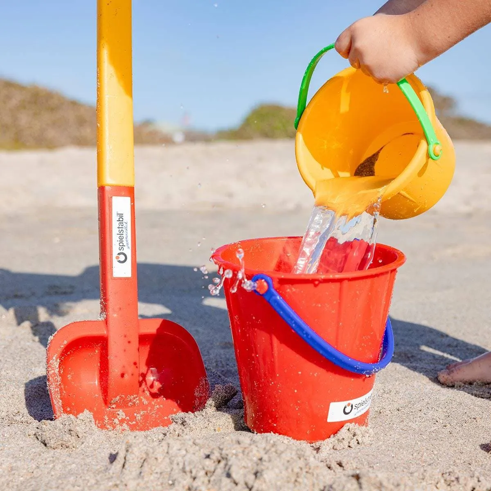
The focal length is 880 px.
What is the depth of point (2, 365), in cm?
96.1
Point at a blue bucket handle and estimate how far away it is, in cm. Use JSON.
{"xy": [319, 341], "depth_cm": 75.0}
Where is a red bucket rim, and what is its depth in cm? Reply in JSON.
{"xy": [307, 277], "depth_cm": 74.2}
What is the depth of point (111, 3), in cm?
84.2
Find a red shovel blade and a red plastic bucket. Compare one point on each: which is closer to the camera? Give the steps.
Red shovel blade: pixel (155, 375), depth: about 88.8 cm
Red plastic bucket: pixel (307, 337), depth: about 74.9 cm
Comparison: 74.9 < 88.8
Answer: red plastic bucket
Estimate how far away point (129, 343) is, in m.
0.864
